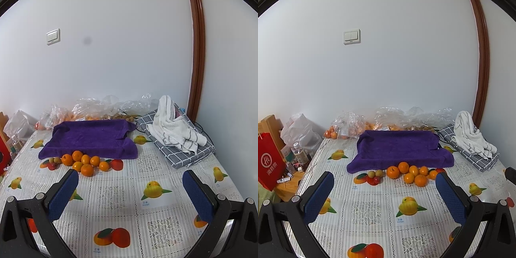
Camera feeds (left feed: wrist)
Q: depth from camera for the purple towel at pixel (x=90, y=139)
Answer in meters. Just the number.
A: 0.506
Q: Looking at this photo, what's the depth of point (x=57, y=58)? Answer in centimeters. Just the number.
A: 51.0
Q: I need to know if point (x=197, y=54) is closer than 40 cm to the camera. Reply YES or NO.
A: NO.
